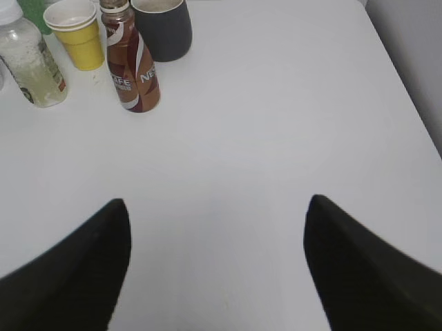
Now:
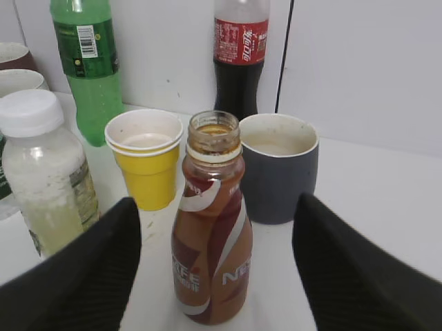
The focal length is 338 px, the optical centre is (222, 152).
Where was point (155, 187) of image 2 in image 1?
[90, 52]
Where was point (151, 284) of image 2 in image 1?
[106, 104]
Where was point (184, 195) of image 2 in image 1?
[107, 36]
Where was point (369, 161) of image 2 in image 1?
[229, 11]
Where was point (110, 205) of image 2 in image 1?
[62, 73]
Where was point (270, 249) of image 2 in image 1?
[171, 73]
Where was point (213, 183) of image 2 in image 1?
[119, 24]
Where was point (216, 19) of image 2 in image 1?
out of view
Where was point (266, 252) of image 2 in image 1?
[169, 75]
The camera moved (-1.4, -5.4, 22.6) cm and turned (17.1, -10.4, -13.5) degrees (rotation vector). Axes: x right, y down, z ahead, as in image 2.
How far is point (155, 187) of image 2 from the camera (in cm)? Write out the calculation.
Same point in image 1: (90, 52)
Lens distortion: small
With the camera's turn undone = (90, 52) rotated by (-17.1, 10.4, 13.5) degrees = (174, 139)
Disparity in y = 139 - 187 = -48 px
Pixels from centre = 139 - 152 = -13 px
Depth = (focal length × move down - pixels from centre × move ahead) / disparity = (338 × (-5.4) - (-13) × 22.6) / (-48) = (-1825.2 - (-293.8)) / (-48) = -1531.4 / (-48) = 31.9 cm
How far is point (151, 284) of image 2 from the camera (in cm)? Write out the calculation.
Same point in image 1: (106, 104)
Lens distortion: small
With the camera's turn undone = (106, 104) rotated by (-17.1, 10.4, 13.5) degrees = (174, 187)
Disparity in y = 187 - 284 = -97 px
Pixels from centre = 187 - 152 = 35 px
Depth = (focal length × move down - pixels from centre × move ahead) / disparity = (338 × (-5.4) - 35 × 22.6) / (-97) = (-1825.2 - 791) / (-97) = -2616.2 / (-97) = 27.0 cm
